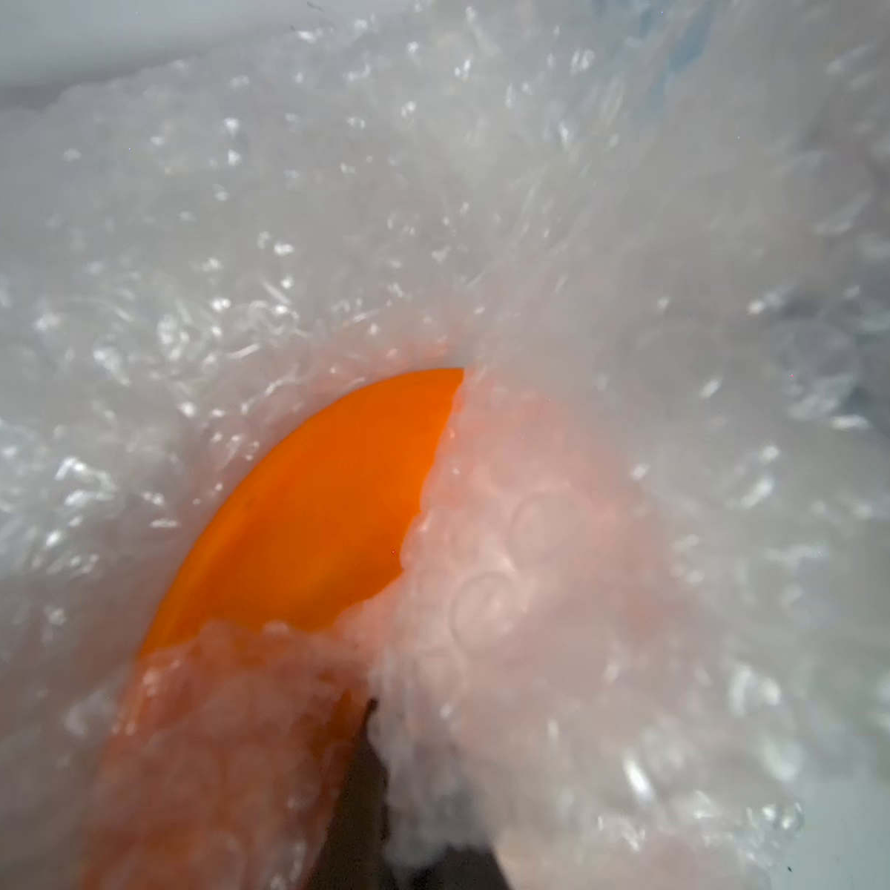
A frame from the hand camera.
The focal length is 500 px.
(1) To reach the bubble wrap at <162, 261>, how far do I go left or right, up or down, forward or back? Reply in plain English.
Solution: Measured from the fingertips in the gripper frame, the bubble wrap at <162, 261> lies 1.6 in to the left, 2.9 in up and 1.0 in forward.
